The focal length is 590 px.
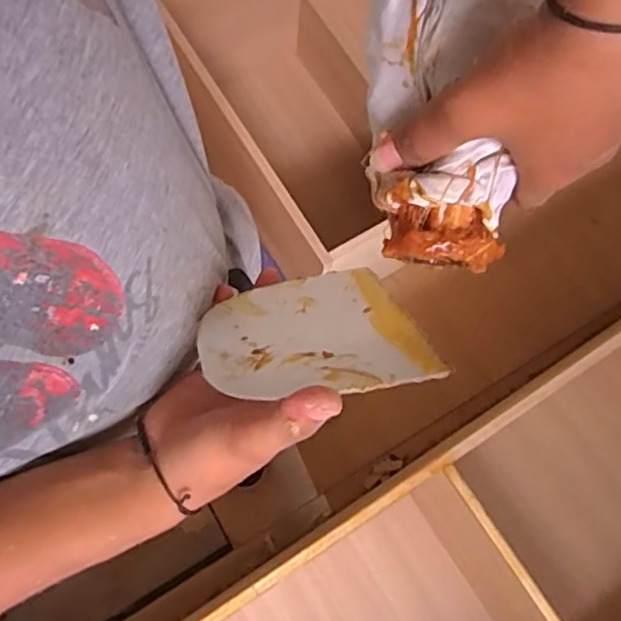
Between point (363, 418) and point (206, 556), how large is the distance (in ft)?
1.455

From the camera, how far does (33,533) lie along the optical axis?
12.16 inches

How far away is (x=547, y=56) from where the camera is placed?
0.208m

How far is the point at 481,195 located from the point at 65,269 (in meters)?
0.186

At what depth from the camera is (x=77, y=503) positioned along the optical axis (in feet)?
1.038

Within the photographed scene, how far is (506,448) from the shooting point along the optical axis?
1275 mm

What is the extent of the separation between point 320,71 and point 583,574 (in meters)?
1.264

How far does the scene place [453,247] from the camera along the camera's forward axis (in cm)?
27.7

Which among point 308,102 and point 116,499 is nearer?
point 116,499

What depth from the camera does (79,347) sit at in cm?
27.7

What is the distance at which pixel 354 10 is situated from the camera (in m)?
1.344

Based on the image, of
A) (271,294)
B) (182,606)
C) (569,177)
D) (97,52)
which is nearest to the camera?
(97,52)

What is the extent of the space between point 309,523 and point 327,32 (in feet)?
3.650

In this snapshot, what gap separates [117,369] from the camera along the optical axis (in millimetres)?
310

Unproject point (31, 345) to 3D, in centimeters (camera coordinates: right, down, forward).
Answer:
(-11.9, 1.5, 25.0)

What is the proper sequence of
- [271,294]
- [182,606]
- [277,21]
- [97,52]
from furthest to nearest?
[277,21] → [182,606] → [271,294] → [97,52]

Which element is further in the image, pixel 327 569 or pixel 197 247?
pixel 327 569

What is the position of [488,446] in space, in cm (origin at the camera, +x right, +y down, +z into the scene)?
(38.4, 29.4, 126.7)

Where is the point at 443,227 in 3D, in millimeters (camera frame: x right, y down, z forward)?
(63, -40, 280)

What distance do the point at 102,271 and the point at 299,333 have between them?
11.5 cm

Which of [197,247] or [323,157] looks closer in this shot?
[197,247]

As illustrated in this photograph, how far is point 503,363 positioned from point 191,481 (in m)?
1.180

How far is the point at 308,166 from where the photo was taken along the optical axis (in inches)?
58.00
